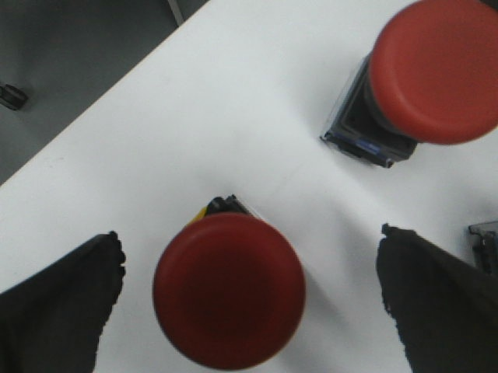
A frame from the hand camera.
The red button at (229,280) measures 1.5 in across.
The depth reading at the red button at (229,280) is 3.7 in.
